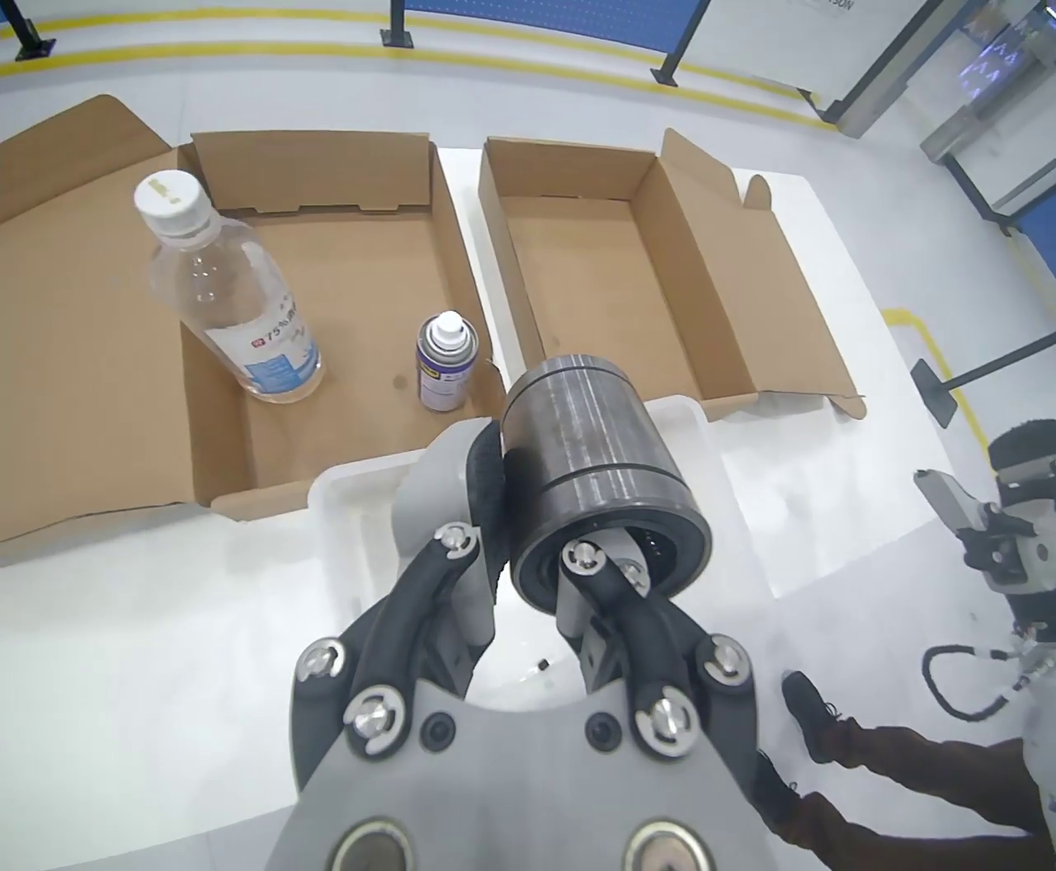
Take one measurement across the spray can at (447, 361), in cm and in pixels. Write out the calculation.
Physical span ≈ 4.3 cm
Edges: (417, 361), (475, 361)
Span in the image = 475 - 417 = 58 px
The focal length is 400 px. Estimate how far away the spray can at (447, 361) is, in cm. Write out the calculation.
Distance = focal length · physical span / span in the image = 400 · 4.3 / 58 = 29.7 cm
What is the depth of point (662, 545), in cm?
11.0
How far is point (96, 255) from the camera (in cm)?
27.9
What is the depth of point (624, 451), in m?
0.107
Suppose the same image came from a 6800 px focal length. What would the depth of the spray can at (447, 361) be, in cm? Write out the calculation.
Distance = focal length · physical span / span in the image = 6800 · 4.3 / 58 = 504.1 cm
